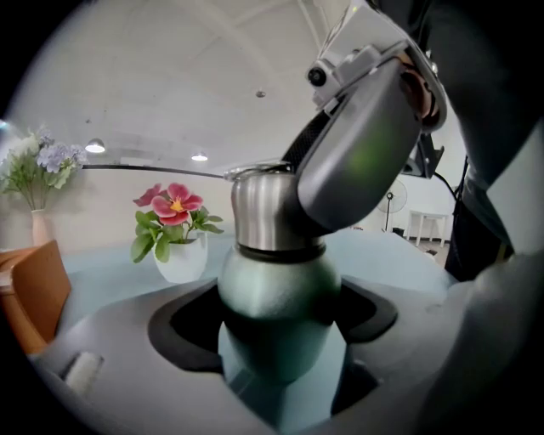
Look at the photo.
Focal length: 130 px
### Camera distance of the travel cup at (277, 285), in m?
Approximately 0.064 metres.

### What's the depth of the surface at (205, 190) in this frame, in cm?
Approximately 57.3 centimetres.

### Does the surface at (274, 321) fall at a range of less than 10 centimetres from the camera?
Yes.

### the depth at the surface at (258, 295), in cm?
Approximately 6.5 centimetres.

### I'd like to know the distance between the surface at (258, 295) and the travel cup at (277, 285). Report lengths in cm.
Approximately 1.2 centimetres.

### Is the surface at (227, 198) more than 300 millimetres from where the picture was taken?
Yes.

